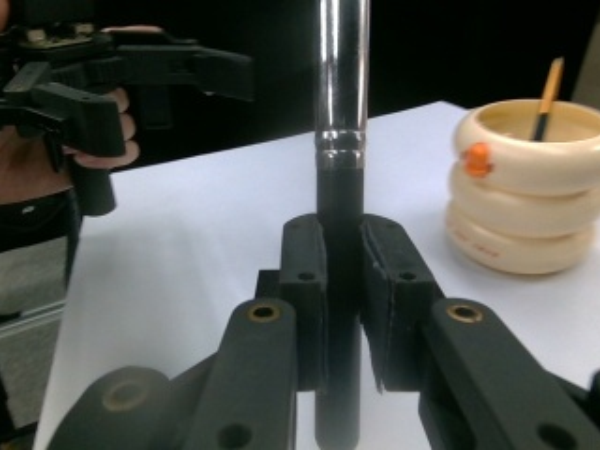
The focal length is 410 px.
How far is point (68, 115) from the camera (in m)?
0.157
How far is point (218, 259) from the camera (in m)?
0.338
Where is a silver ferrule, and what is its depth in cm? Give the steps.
Pixel: (332, 117)
Endpoints: (318, 84), (367, 85)
Span in the image = √((367 − 318)² + (85 − 84)²) = 49 px
Actual span ≈ 1.0 cm
Distance = focal length × actual span ÷ span in the image = 410 × 1.0 ÷ 49 = 8.4 cm
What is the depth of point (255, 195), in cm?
42.1
